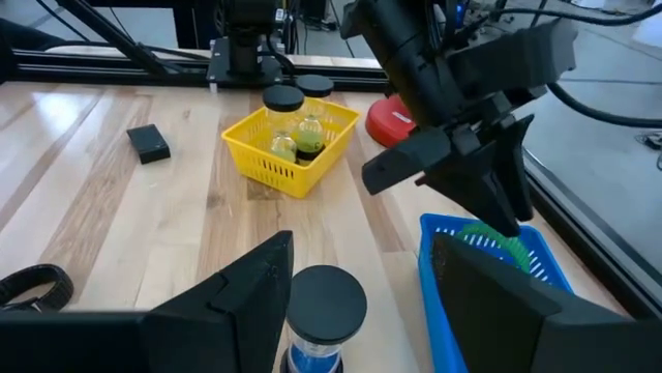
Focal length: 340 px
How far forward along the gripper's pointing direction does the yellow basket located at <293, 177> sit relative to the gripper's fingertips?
25.2 centimetres
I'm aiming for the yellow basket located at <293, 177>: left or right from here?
left
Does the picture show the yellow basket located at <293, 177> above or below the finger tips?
above
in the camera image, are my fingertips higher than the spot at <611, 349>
yes
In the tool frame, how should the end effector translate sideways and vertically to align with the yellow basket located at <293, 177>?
left by 5.3 centimetres and down by 6.1 centimetres
